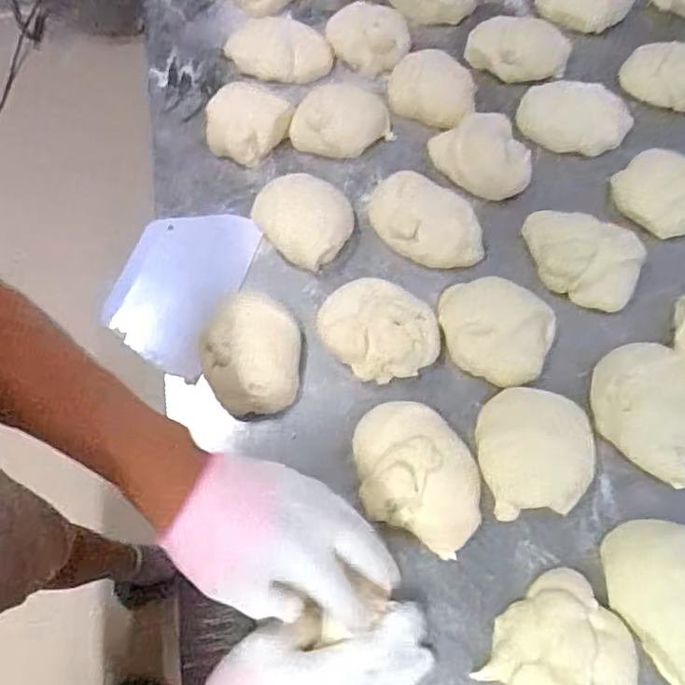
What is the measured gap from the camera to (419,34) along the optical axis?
785 mm

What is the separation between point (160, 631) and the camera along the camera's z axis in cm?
119.5

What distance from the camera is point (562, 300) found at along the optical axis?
591 millimetres

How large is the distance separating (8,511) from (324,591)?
409mm

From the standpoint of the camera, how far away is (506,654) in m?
0.445

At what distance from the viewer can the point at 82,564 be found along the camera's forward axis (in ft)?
3.243

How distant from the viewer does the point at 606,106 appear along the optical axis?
68.4cm

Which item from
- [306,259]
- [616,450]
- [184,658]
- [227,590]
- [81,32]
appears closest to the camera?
[227,590]

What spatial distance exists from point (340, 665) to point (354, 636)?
0.068 ft

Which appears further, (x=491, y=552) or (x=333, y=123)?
(x=333, y=123)

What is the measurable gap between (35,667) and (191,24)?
1.191 m

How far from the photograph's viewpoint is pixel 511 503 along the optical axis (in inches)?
19.48

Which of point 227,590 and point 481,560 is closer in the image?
point 227,590

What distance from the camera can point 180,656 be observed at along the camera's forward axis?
1.179m

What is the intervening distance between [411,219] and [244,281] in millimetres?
190

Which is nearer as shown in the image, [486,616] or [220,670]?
[220,670]

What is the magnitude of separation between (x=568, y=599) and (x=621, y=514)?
99mm

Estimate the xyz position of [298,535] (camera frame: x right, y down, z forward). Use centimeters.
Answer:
(-2.9, 12.7, 38.3)

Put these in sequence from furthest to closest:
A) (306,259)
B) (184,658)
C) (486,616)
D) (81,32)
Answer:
(81,32) → (184,658) → (306,259) → (486,616)

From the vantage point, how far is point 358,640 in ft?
1.333

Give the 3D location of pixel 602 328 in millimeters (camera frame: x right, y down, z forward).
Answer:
(260, -14, 582)

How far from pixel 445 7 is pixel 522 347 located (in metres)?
0.508

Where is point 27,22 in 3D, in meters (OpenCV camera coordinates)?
(-1.110, -1.127, 2.047)
